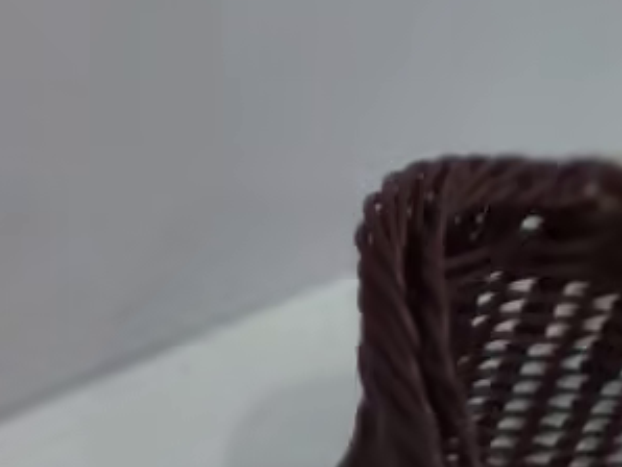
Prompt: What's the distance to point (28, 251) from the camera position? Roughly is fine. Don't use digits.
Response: forty-six centimetres

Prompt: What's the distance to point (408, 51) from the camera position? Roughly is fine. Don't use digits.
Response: fifty centimetres

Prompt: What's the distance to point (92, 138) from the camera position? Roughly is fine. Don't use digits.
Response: forty-four centimetres

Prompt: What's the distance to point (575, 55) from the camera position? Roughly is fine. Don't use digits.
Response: fifty-six centimetres

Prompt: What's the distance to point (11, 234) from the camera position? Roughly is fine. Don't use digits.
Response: forty-five centimetres

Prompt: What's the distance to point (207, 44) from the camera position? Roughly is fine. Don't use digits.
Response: forty-five centimetres

